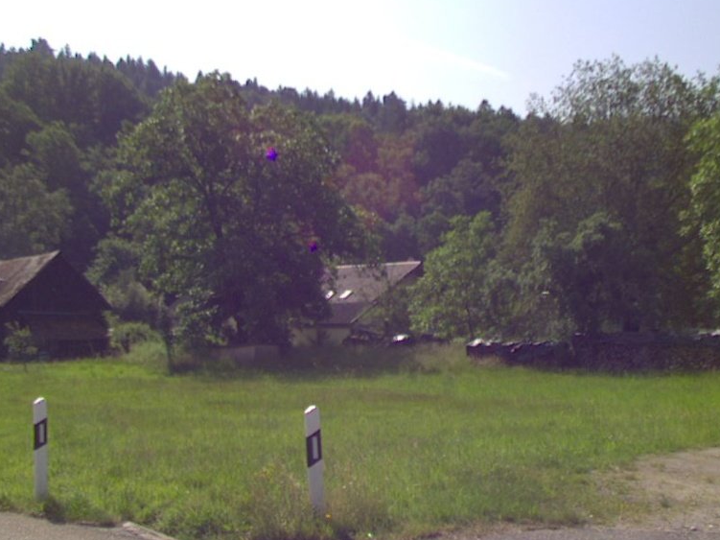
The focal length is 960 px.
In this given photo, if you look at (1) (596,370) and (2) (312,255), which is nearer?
(1) (596,370)

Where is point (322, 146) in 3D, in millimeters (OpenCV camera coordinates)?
(-2265, -7186, 58258)

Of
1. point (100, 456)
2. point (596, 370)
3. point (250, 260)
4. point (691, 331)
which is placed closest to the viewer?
point (100, 456)

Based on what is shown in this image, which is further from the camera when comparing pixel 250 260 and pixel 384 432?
pixel 250 260

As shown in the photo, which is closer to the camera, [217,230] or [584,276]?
[584,276]

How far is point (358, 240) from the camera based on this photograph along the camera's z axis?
5752cm

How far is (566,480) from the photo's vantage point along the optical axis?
10133 millimetres

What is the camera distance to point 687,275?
154 ft

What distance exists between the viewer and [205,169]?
54.6 m

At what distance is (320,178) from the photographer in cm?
5046

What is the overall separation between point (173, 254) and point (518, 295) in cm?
2512

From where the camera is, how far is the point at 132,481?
11938 mm

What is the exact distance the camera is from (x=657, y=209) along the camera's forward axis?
4393 centimetres

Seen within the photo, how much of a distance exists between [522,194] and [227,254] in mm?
15680

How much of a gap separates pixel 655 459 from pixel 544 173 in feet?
130

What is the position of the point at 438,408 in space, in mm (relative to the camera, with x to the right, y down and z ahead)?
(2021, 3455, 24428)

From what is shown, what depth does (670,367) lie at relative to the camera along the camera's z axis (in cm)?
3706

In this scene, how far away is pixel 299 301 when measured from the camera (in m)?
55.4

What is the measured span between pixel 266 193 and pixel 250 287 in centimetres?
475

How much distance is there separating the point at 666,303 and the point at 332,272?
24409mm

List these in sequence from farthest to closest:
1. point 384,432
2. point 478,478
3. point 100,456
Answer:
1. point 384,432
2. point 100,456
3. point 478,478

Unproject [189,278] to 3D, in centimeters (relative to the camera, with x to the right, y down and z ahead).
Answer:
(-999, 51, 5607)

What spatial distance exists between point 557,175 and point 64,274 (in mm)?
33977
